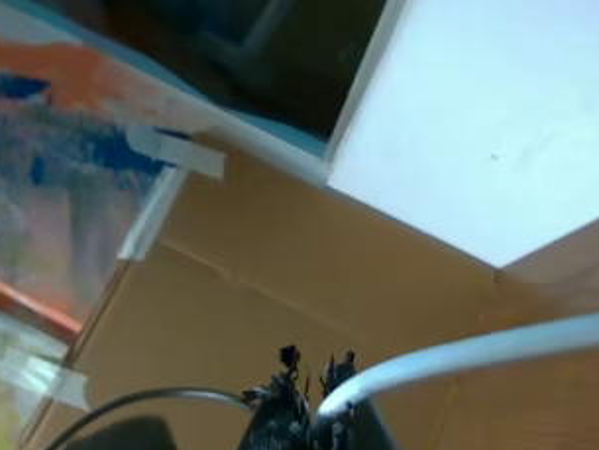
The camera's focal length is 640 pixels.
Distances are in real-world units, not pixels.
How distant is point [413, 20] from point [120, 18]? 59.7 centimeters
Where along the depth axis is point [250, 346], counting from the camera? 105.0 centimeters
Please report the distance between the lens and point [478, 283]. 113.3 centimeters
For this image, is the camera closer to point [413, 20] or not, when compared with point [130, 333]? Answer yes or no. yes
Report the depth value at point [297, 130]. 112.1 centimeters
Range to point [95, 99]? 114.2 centimeters
